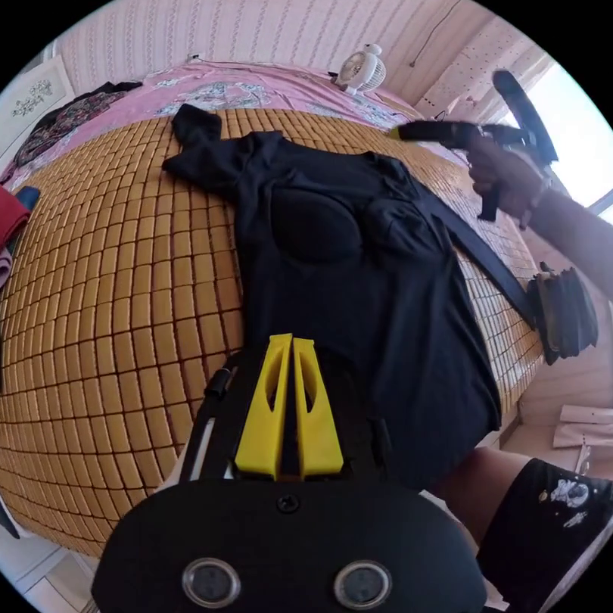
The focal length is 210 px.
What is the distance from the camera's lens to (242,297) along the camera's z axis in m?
0.22

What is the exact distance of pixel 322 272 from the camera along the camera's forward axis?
0.26 metres

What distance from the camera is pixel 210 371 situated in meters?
0.19

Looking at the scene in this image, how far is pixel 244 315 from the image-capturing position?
21.3cm

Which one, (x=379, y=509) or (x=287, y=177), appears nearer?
(x=379, y=509)

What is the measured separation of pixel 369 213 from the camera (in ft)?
1.01

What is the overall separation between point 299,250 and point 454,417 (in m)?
0.32

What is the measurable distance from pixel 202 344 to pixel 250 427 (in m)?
0.15

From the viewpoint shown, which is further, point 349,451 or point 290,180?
point 290,180

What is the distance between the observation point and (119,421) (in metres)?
0.14

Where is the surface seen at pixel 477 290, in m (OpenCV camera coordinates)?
(0.351, -0.044, 0.358)

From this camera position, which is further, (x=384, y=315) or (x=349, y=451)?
(x=384, y=315)

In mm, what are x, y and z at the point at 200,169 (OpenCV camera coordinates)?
(-154, -212, 261)

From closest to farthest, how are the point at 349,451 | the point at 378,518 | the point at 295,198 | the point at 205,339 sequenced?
1. the point at 378,518
2. the point at 349,451
3. the point at 205,339
4. the point at 295,198

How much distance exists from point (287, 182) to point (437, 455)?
1.500ft

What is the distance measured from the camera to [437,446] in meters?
0.22

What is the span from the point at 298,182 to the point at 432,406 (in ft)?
1.26

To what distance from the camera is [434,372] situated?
10.00 inches

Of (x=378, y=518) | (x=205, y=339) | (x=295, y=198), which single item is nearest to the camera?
(x=378, y=518)

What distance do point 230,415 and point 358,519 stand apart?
0.06m

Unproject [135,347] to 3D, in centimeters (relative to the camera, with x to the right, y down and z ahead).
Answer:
(-17.5, 3.6, 17.0)

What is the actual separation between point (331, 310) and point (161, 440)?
0.749 feet

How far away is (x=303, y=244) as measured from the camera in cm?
25.8
